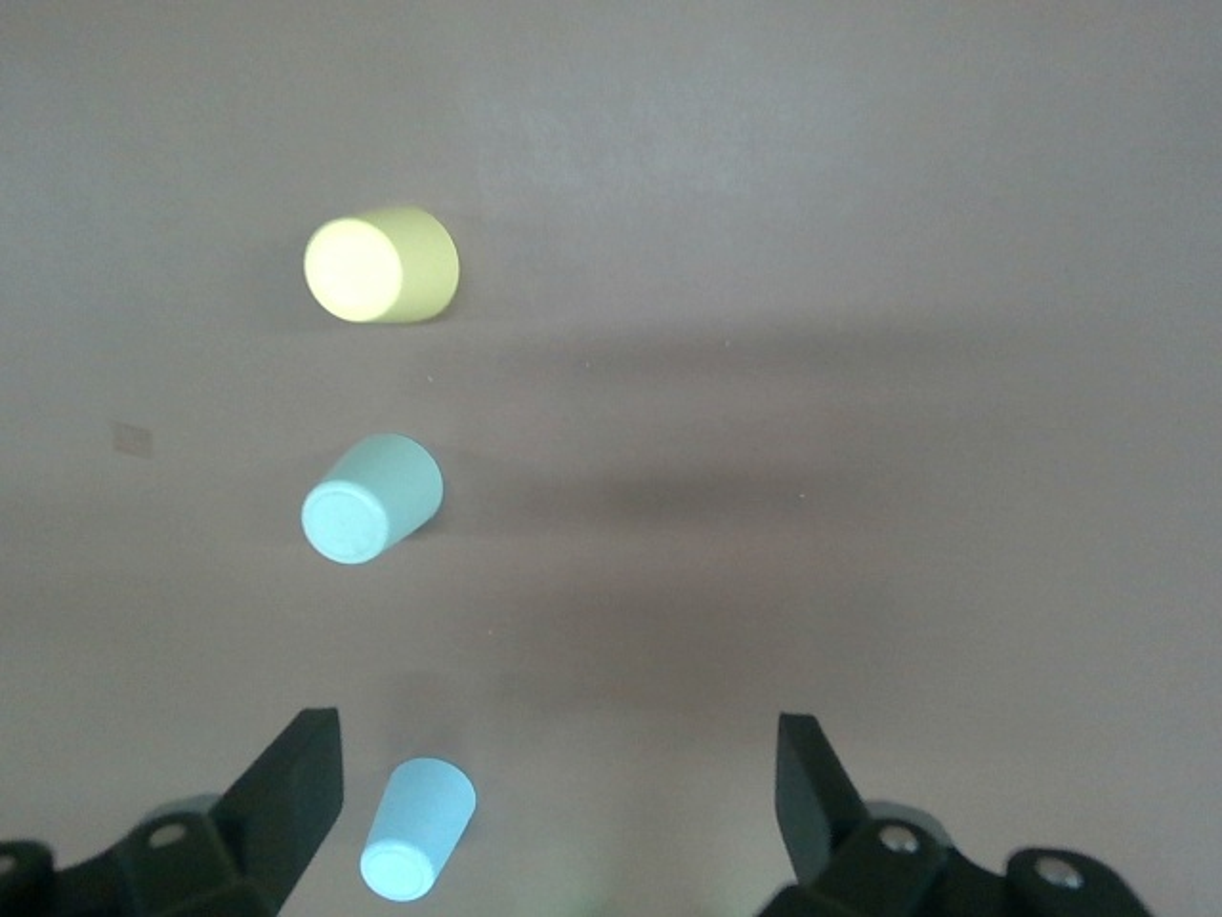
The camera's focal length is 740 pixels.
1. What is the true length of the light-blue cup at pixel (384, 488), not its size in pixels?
9.8 cm
